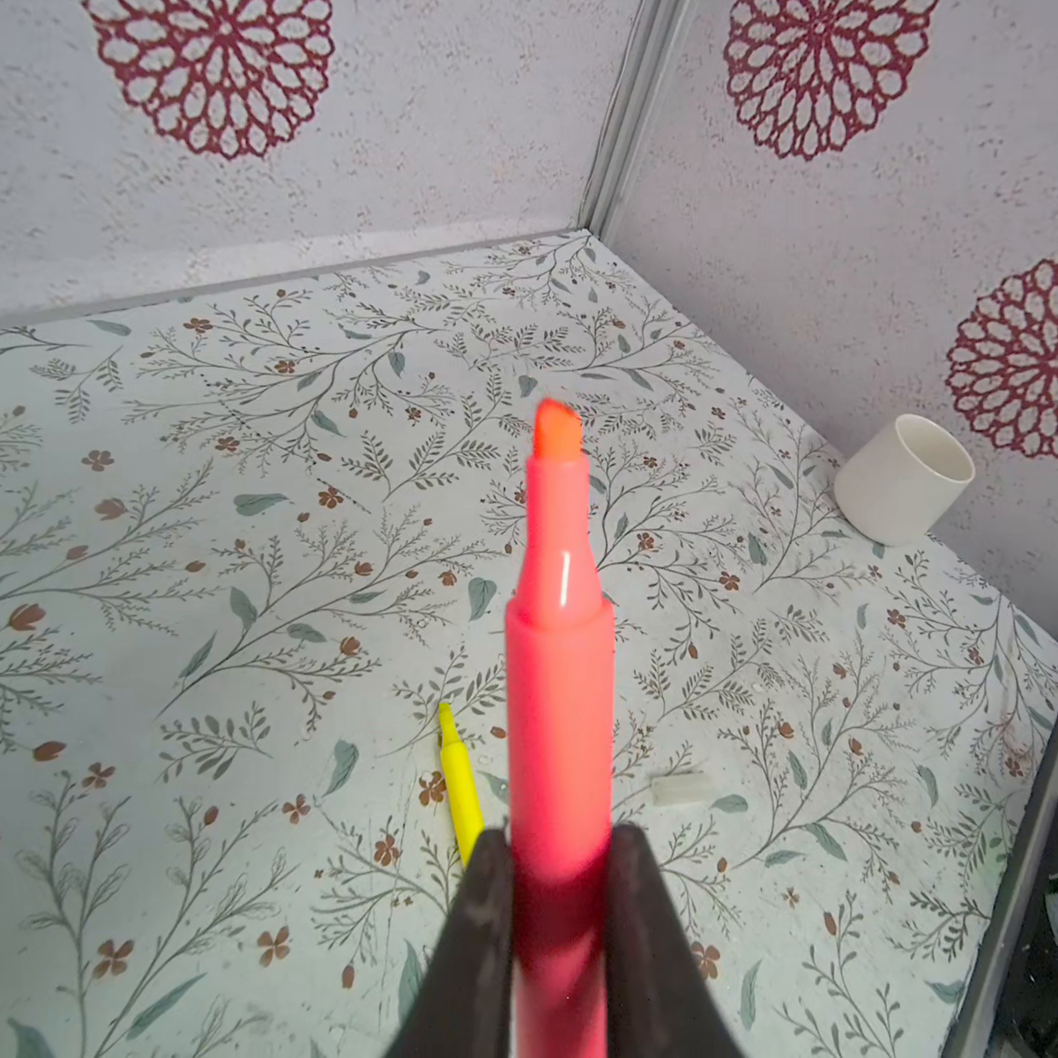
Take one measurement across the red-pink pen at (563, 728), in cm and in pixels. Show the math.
True span ≈ 1.5 cm
Edges: (507, 728), (614, 728)
Span in the image = 614 - 507 = 107 px
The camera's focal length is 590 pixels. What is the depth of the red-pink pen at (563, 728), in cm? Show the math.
Depth = focal length × true span / span in the image = 590 × 1.5 / 107 = 8.3 cm
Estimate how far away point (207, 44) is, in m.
0.435
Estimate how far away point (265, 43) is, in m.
0.458
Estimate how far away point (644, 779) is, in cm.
36.6
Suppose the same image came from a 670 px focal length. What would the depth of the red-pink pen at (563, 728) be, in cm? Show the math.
Depth = focal length × true span / span in the image = 670 × 1.5 / 107 = 9.4 cm
